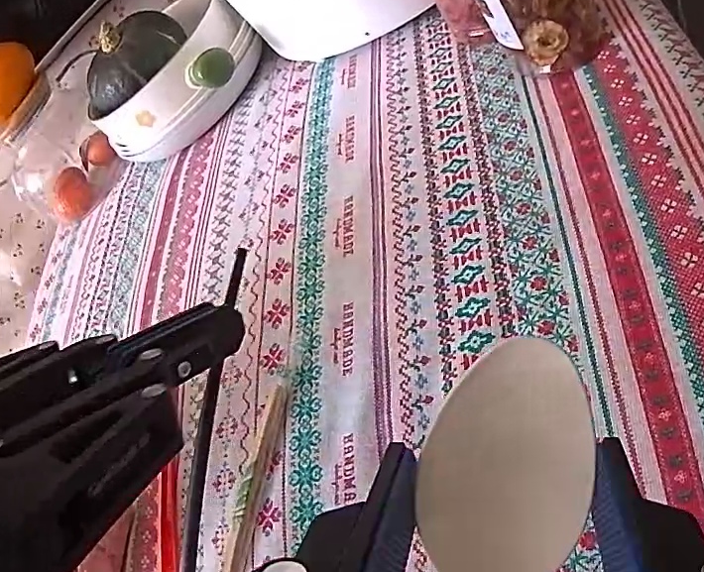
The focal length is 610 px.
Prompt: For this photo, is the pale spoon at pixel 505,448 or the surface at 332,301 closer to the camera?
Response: The pale spoon at pixel 505,448

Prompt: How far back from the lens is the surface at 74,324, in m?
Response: About 0.488 meters

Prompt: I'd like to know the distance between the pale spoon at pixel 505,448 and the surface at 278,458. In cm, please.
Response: About 19.4 centimeters

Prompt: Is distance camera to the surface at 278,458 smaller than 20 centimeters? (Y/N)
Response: N

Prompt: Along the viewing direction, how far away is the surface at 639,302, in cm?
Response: About 21.8 centimeters

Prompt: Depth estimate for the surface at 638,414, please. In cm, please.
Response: About 19.8 centimeters

